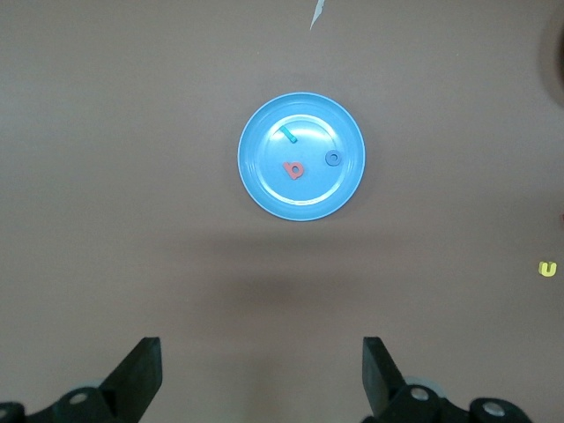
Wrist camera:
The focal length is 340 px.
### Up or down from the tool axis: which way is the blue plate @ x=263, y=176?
up

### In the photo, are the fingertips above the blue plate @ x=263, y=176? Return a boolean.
false

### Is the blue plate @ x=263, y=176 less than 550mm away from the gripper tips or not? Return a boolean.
true

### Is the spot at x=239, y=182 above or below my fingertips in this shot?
above

